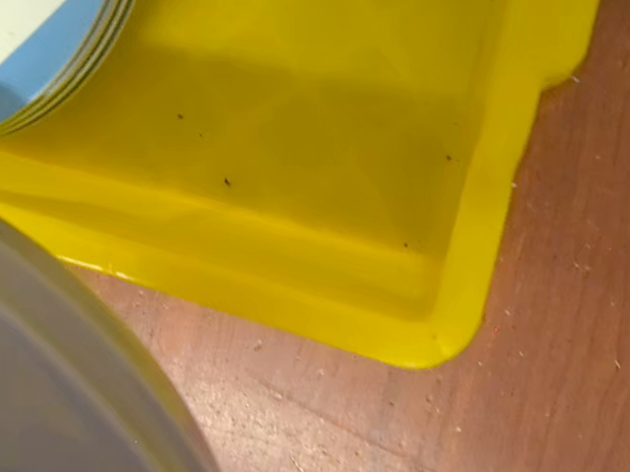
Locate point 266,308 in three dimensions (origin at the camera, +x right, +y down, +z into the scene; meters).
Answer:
(-0.015, 0.020, 0.185)

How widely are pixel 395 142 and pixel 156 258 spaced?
116 millimetres

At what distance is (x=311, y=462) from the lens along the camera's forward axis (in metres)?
0.292

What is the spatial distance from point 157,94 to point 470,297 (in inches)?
6.85

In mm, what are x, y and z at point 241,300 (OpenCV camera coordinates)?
(-23, 18, 186)

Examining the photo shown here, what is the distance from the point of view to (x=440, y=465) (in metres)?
0.280

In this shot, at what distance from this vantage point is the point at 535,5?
160 millimetres

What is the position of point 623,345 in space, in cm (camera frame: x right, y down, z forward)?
(11.8, 4.0, 26.0)

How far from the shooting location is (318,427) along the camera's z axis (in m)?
0.290

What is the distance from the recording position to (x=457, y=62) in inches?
10.03

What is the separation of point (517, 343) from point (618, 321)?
0.123 feet

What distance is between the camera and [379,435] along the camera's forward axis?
0.284 meters

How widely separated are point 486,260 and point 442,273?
0.49 inches

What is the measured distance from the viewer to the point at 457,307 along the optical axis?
17.3cm

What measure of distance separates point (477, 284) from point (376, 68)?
119 mm

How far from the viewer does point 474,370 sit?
27.2 centimetres

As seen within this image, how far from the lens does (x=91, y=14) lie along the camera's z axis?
0.769 feet

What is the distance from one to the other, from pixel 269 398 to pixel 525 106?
180 mm
